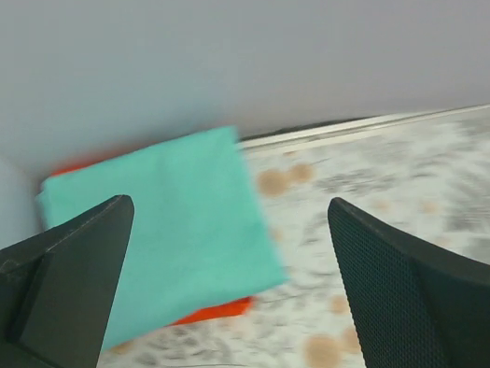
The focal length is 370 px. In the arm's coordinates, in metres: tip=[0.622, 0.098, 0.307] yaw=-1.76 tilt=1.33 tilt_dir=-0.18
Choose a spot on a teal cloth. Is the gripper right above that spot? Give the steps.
Teal cloth: pixel (202, 251)
Going straight down, the gripper lands at: (239, 289)
Offset right in the image ≈ -0.042 m
Offset up in the image ≈ 0.041 m
Image right, in the arm's axes = (cos(yaw), sin(yaw)) = (cos(-1.76), sin(-1.76)) = (-0.188, -0.982)
Image up, in the arm's axes = (-sin(yaw), cos(yaw)) = (0.982, -0.188)
Move = offset right × image right + offset up × image up = -0.042 × (-0.188, -0.982) + 0.041 × (0.982, -0.188) = (0.048, 0.034) m
Goal = tip + move = (0.622, 0.098) + (0.048, 0.034) = (0.670, 0.132) m
Length of the move = √(0.048² + 0.034²) = 0.059 m
Lined up (within 0.02 m)? 0.059 ≥ 0.02, so no
